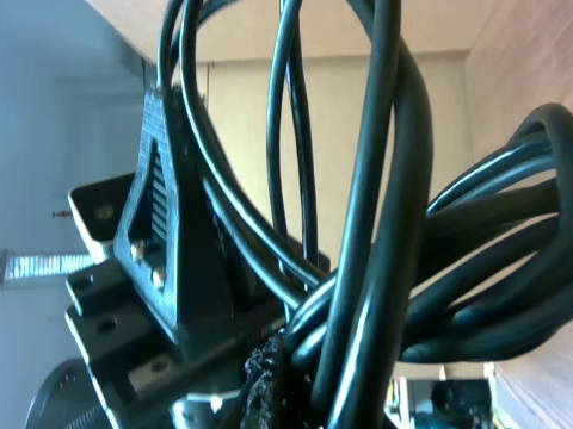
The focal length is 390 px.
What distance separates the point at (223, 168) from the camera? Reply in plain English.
Its depth is about 125 mm.

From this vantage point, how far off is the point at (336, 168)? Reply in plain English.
I'd estimate 944 mm.

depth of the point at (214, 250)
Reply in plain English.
Roughly 130 mm from the viewpoint.

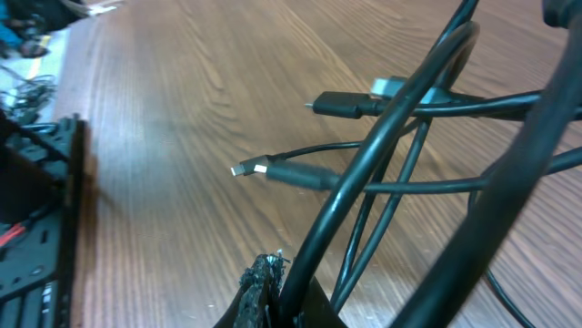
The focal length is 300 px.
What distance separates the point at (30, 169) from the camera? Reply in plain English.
Its depth is about 286 mm.

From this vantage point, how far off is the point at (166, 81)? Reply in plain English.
I'd estimate 447 mm.

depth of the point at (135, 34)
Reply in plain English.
Roughly 566 mm from the viewpoint.

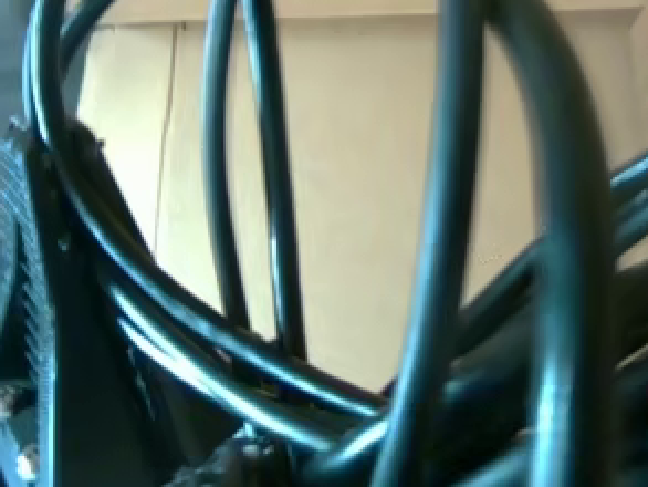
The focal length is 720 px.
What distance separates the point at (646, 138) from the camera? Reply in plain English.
Its depth is about 903 mm.

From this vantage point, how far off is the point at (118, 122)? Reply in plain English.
I'd estimate 1057 mm.

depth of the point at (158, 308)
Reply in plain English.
Roughly 127 mm from the viewpoint.

